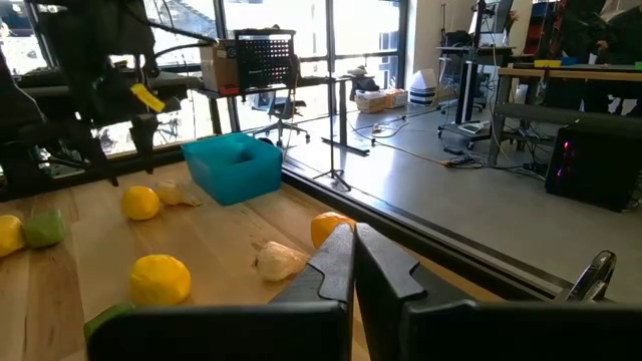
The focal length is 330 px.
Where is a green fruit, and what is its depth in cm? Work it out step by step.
Position in the image: (43, 229)
Endpoints: (41, 213), (48, 246)
Apparent size = sqrt((48 - 41)^2 + (246 - 213)^2) = 34 px
Actual size: about 4.4 cm
Depth = focal length * actual size / apparent size = 330 * 4.4 / 34 = 42.7 cm
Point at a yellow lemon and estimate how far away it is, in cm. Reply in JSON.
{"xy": [158, 279], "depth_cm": 29.9}
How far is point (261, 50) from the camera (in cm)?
238.8
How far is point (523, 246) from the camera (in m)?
1.870
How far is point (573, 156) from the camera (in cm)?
235.7
